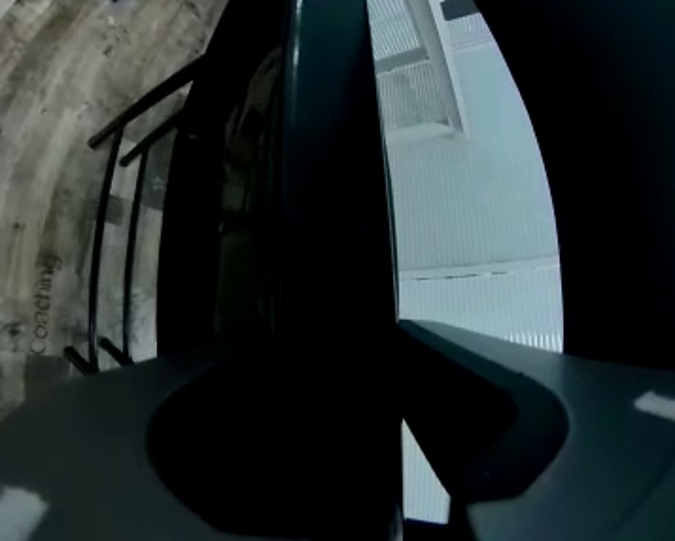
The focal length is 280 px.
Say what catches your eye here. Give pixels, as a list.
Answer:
- rounded glossy panel (636, 142)
- matte panel (290, 199)

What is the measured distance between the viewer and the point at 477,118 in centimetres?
107.6

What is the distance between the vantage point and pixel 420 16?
508 mm

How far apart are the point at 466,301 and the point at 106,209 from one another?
1193mm

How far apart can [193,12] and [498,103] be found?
4.340 feet

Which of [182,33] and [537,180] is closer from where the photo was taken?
[182,33]

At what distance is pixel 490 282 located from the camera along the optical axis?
1.04 meters

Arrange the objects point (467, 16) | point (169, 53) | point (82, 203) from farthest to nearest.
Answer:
point (467, 16) → point (169, 53) → point (82, 203)

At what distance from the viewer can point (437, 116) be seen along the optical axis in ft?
3.59

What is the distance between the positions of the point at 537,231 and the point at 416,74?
1009 millimetres

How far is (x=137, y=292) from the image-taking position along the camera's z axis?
641mm

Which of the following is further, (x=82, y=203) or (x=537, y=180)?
(x=537, y=180)

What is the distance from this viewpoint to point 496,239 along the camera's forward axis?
1037 mm

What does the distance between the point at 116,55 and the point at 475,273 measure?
1.38 meters

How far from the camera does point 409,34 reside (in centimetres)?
108.2

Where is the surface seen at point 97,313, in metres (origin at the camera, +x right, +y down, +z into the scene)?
(-0.537, 0.127, 0.558)

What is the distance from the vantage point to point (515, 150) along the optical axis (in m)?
1.00

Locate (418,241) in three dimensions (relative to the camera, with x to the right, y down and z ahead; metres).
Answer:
(0.345, -0.116, 1.185)
